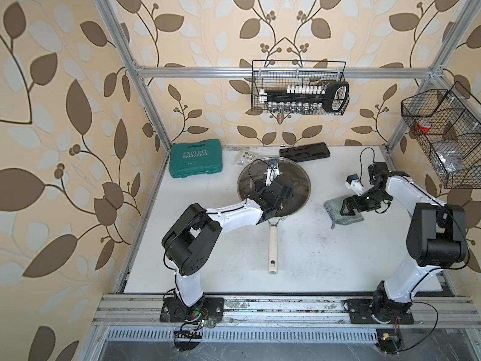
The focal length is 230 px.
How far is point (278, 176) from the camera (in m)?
0.717
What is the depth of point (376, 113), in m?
1.111
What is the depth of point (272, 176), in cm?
78.4
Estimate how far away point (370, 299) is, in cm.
77.2
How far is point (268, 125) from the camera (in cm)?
115.6
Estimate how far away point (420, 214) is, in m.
0.502
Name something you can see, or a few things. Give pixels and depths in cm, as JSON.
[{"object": "aluminium front rail", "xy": [114, 310], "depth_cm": 76.5}, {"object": "clear plastic bag", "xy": [451, 160], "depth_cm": 73.7}, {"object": "green tool case", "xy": [205, 155], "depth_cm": 112.5}, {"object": "black socket holder tool", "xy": [331, 96], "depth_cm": 85.1}]
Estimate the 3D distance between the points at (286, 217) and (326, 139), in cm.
54.2
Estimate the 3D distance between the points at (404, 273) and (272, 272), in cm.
36.3
